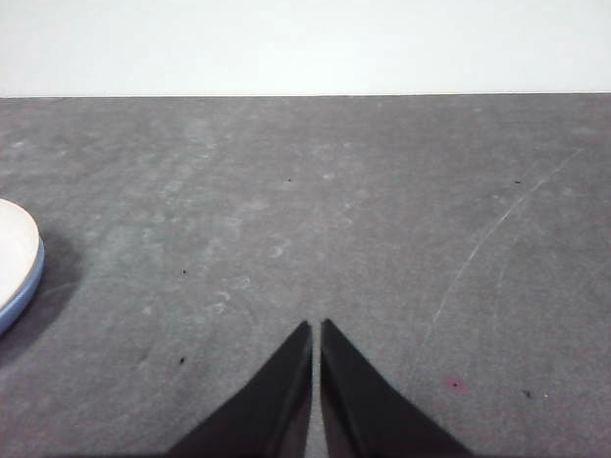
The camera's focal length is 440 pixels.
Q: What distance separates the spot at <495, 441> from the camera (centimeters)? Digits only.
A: 21.7
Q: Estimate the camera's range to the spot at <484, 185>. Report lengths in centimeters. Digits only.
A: 43.3
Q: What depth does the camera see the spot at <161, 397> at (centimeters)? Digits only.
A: 24.7
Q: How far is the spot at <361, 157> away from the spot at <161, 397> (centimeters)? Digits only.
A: 34.0
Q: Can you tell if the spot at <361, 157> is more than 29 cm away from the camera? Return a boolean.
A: true
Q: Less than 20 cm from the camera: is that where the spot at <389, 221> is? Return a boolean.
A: false
